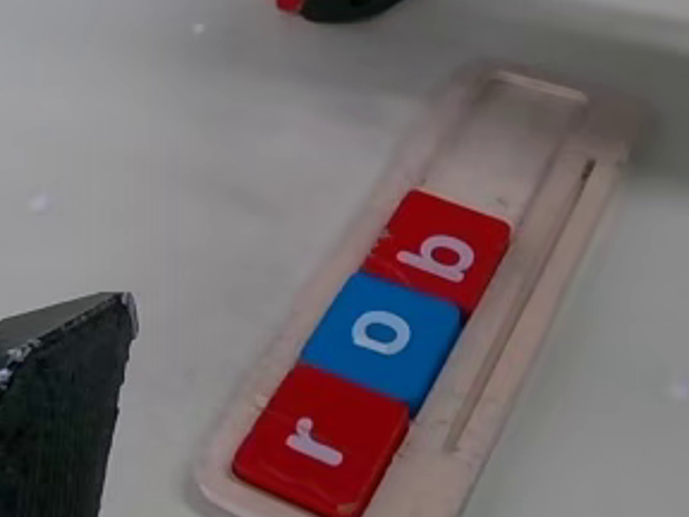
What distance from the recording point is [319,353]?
226mm

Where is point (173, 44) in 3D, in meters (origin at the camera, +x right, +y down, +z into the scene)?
(-0.057, -0.071, 0.314)

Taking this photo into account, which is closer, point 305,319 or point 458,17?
point 305,319

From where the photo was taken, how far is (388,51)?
30.8cm

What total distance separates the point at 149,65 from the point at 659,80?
16.3 cm

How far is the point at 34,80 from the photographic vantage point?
0.305 metres

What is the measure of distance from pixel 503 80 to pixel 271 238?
9.4 centimetres

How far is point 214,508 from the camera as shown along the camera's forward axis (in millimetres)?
206

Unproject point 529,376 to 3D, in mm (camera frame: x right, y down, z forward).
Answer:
(45, 29, 227)

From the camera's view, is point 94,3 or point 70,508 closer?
point 70,508

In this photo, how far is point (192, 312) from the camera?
242 millimetres

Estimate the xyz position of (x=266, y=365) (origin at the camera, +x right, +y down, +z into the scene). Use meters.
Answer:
(-0.019, 0.026, 0.230)

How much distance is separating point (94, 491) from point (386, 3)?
247 mm

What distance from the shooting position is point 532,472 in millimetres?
210

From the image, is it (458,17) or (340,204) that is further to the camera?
(458,17)

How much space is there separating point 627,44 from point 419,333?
0.139 metres

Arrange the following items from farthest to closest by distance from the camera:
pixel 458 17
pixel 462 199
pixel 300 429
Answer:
pixel 458 17 > pixel 462 199 > pixel 300 429

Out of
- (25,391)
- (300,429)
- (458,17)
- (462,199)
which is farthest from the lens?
(458,17)

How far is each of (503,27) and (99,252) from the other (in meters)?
0.153

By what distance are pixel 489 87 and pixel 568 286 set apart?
3.14 inches

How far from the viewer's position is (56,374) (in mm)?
81

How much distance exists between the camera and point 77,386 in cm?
8.6

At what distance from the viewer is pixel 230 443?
21.6 cm
